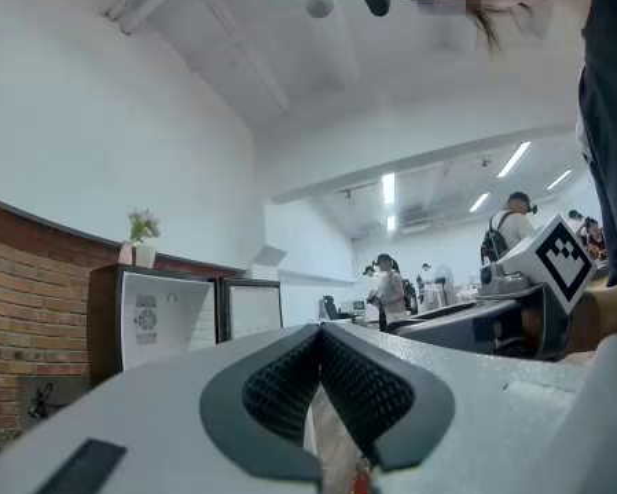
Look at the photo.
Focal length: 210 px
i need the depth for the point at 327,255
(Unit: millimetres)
3893 millimetres.
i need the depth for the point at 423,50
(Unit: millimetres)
1428 millimetres.
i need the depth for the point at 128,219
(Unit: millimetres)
821 millimetres.
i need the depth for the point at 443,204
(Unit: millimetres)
4444 millimetres.
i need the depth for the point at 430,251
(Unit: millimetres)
4560 millimetres.
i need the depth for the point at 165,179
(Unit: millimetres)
1209 millimetres.
